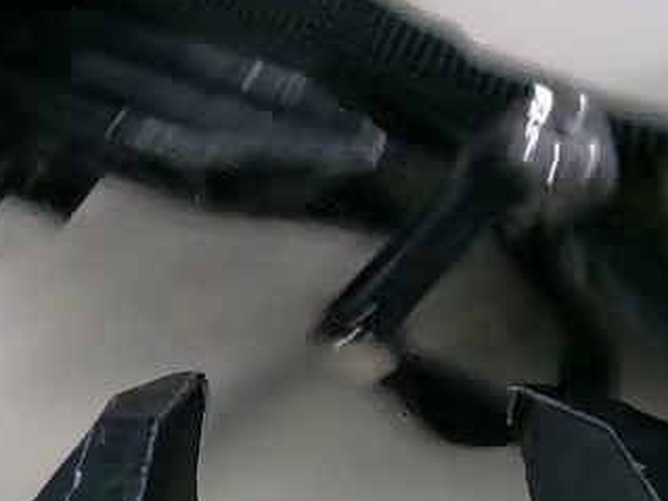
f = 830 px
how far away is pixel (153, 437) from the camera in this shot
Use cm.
7.6 cm

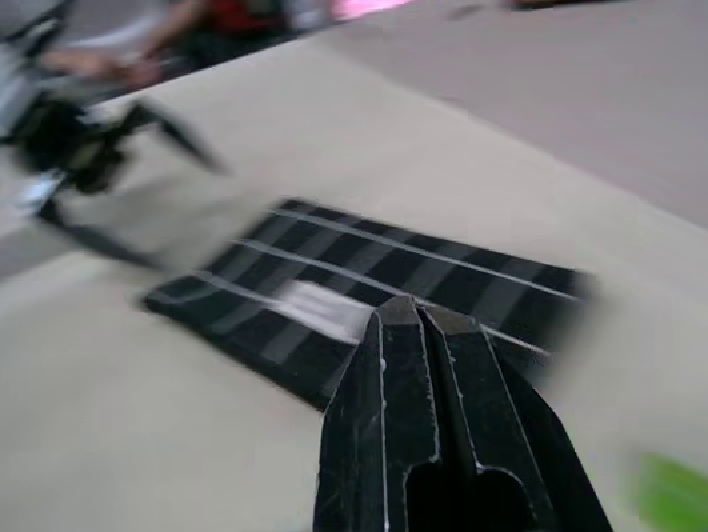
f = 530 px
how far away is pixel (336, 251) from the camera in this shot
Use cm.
32.9 cm

